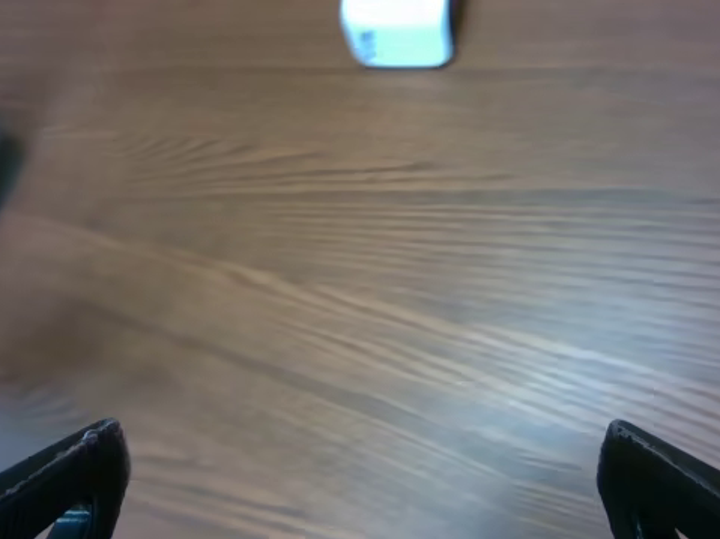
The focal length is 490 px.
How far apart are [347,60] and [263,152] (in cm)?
12.1

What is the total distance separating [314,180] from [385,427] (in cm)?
22.1

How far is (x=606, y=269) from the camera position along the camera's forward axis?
33.0 centimetres

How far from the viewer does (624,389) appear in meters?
0.304

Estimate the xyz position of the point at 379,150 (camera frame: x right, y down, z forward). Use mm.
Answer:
(17, -104, 426)

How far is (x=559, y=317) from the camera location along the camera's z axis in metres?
0.331

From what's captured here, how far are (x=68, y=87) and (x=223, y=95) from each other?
262mm

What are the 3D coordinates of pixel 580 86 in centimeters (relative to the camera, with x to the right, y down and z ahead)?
(17.3, -14.3, 37.8)

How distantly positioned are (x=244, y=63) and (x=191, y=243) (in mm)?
208

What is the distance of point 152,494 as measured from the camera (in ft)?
1.315

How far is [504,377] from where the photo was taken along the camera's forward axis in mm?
332

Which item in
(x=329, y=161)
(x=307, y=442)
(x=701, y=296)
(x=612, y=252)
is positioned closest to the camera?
(x=701, y=296)

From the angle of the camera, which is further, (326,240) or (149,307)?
(149,307)

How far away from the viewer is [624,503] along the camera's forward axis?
86 millimetres

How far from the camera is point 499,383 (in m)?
0.332

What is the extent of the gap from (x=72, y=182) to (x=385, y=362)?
0.439 metres

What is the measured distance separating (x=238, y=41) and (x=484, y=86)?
289 mm

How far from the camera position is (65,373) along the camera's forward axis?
1.562ft

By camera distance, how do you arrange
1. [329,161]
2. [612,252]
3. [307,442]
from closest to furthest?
1. [612,252]
2. [307,442]
3. [329,161]

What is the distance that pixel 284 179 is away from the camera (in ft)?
1.485

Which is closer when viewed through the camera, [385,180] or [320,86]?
[385,180]

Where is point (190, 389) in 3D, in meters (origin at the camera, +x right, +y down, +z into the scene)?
(-0.146, 0.103, 0.419)

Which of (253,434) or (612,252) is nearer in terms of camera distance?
(612,252)
